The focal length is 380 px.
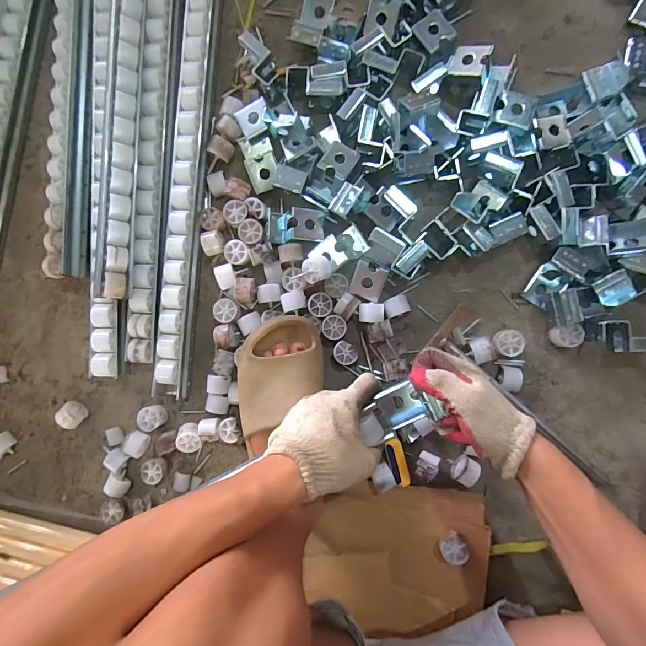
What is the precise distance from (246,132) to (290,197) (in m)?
0.107

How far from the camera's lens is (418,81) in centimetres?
52.0

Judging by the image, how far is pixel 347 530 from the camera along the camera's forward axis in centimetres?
52.7

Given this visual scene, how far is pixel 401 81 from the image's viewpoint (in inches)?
22.05

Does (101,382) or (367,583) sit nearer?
(367,583)

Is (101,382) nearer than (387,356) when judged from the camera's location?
No

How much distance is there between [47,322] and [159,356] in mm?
227

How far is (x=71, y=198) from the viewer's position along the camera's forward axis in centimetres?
56.1

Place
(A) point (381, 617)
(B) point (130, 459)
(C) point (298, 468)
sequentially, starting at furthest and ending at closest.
(B) point (130, 459), (A) point (381, 617), (C) point (298, 468)

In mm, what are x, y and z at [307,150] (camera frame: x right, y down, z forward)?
(-22, -244, 541)

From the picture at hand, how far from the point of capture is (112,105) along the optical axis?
0.522 meters

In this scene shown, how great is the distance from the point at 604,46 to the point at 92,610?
84.4 cm

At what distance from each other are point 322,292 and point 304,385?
13.7 centimetres

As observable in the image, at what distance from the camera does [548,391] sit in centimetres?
52.9

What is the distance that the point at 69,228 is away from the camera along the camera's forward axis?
55.8cm

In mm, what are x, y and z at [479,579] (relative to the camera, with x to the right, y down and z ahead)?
(209, 341, 507)

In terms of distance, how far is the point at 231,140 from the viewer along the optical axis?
0.560 metres

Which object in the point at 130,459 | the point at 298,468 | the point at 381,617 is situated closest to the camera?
the point at 298,468

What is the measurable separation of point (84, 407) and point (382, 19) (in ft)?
2.362

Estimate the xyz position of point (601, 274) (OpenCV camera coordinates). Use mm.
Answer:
(375, -65, 514)

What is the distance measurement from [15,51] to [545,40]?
79.2 centimetres

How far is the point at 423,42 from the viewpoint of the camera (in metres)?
0.528
